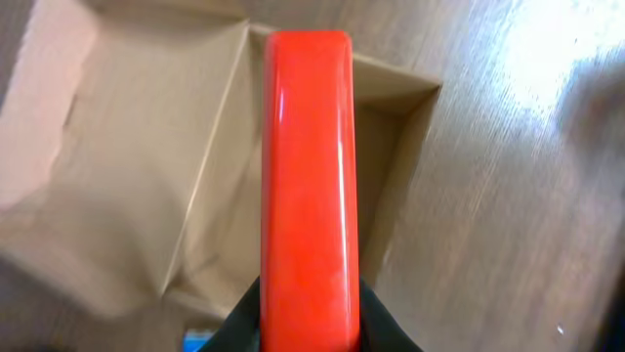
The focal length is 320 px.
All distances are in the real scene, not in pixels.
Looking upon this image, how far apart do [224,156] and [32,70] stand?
0.475 feet

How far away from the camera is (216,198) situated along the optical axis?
0.815ft

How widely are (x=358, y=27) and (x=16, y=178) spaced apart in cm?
30.4

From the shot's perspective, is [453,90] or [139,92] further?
[453,90]

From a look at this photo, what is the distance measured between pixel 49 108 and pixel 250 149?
155 millimetres

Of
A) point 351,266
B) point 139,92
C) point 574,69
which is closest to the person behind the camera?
point 351,266

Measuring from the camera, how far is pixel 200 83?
0.210 meters

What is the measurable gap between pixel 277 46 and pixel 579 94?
1.103ft

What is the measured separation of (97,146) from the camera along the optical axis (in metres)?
0.235

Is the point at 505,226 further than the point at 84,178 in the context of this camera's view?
Yes

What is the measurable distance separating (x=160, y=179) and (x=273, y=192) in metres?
0.174

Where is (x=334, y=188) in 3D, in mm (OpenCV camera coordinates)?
(5, 2, 69)

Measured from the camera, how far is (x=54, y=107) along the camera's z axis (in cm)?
23.6

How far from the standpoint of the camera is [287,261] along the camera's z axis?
66 millimetres

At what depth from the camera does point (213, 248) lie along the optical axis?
286mm

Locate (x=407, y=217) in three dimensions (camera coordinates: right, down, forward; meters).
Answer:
(0.090, 0.038, 0.300)

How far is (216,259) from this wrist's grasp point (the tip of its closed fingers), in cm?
23.0

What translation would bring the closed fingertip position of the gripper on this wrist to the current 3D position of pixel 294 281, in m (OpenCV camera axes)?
(-0.003, -0.012, -0.030)

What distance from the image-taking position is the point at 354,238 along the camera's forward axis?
0.228 ft

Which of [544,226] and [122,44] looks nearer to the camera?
[122,44]

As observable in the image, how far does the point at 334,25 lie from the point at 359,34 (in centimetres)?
2.6

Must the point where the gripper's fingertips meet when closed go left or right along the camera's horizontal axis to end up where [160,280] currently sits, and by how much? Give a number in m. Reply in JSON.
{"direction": "left", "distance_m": 0.100}

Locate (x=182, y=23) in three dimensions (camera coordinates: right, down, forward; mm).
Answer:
(-88, -103, 213)

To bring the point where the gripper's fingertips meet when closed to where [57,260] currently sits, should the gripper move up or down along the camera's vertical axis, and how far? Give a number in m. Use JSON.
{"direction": "down", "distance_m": 0.024}

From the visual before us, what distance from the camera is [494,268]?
0.297 metres

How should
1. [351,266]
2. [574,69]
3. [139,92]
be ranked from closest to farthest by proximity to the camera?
[351,266], [139,92], [574,69]

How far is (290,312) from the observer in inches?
2.53
